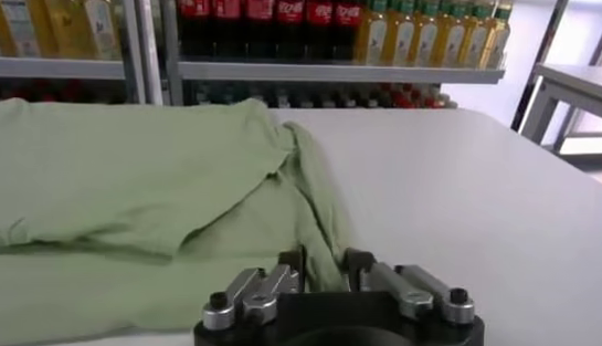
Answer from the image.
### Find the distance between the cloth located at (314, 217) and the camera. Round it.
27 centimetres.

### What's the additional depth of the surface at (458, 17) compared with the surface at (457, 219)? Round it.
65 centimetres.

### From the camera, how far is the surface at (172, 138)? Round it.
36 centimetres.

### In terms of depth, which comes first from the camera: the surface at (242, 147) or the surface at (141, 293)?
The surface at (141, 293).

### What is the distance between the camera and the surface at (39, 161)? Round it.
31 centimetres.

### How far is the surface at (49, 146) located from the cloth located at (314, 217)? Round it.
24 centimetres.

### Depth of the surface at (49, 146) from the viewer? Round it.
33 centimetres.

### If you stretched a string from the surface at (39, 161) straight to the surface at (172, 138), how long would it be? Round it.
11 centimetres.

